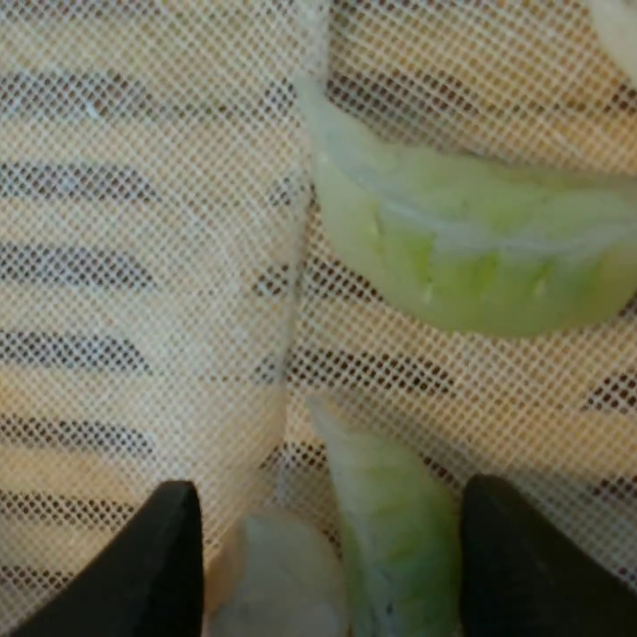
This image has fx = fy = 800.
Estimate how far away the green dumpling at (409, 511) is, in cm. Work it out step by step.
Real size ≈ 1.8 cm
Edge pixels: (340, 524), (458, 502)
Apparent size = √((458 - 340)² + (524 - 502)²) = 120 px
Distance from the camera = focal length · real size / apparent size = 800 · 1.8 / 120 = 12.0 cm
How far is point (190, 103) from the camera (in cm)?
11.9
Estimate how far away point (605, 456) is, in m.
0.112
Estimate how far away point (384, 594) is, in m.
0.109
